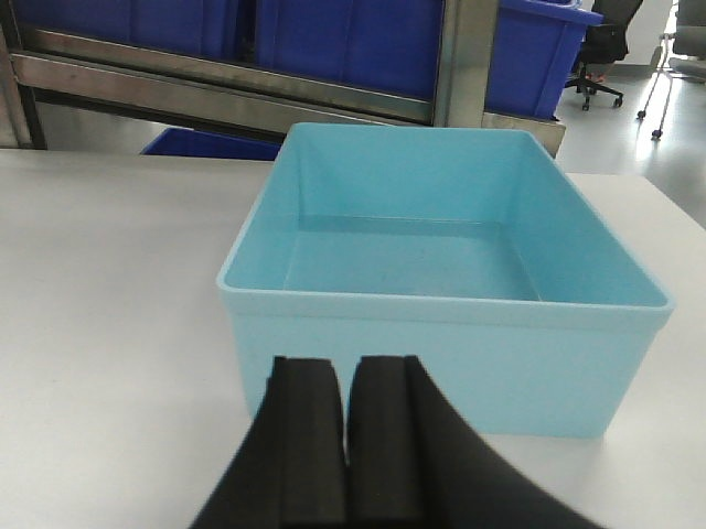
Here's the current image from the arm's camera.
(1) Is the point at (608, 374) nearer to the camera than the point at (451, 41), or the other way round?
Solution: The point at (608, 374)
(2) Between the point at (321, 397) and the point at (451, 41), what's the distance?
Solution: Around 0.642 metres
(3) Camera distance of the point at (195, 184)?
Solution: Around 0.684 metres
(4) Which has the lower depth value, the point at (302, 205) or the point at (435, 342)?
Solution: The point at (435, 342)
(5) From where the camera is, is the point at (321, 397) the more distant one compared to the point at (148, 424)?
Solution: No
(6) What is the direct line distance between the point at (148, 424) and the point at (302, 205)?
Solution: Around 0.305 metres
